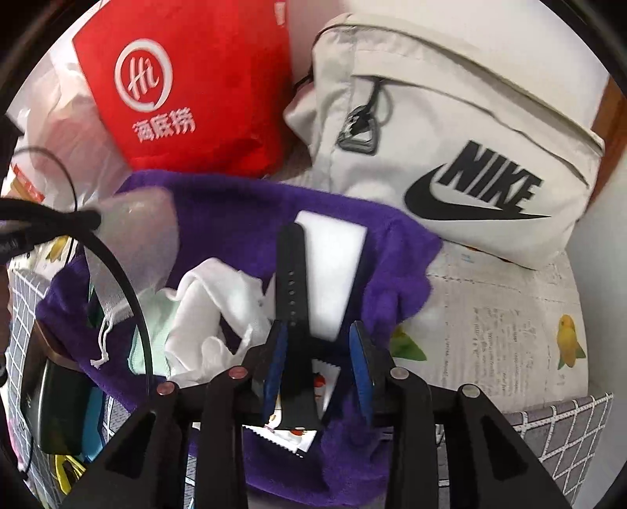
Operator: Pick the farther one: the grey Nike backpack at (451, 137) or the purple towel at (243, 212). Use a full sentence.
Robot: Of the grey Nike backpack at (451, 137) and the purple towel at (243, 212), the camera is farther from the purple towel.
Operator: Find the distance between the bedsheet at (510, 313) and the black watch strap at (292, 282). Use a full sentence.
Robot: The distance separating the bedsheet at (510, 313) and the black watch strap at (292, 282) is roughly 19.6cm.
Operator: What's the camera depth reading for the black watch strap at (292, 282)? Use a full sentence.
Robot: In camera coordinates, the black watch strap at (292, 282) has a depth of 14.7cm.
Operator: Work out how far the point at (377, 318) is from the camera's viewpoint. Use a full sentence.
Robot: In this image, the depth of the point at (377, 318) is roughly 13.9cm.
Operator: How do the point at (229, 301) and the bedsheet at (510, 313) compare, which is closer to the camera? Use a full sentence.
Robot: Depth-wise, of the point at (229, 301) and the bedsheet at (510, 313), the nearer is the point at (229, 301).
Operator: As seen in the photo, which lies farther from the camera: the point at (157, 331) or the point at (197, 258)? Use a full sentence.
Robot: Between the point at (157, 331) and the point at (197, 258), the object deeper in the scene is the point at (197, 258).
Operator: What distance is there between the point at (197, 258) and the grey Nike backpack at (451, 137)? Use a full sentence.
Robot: distance from the point at (197, 258) to the grey Nike backpack at (451, 137) is roughly 22.7cm
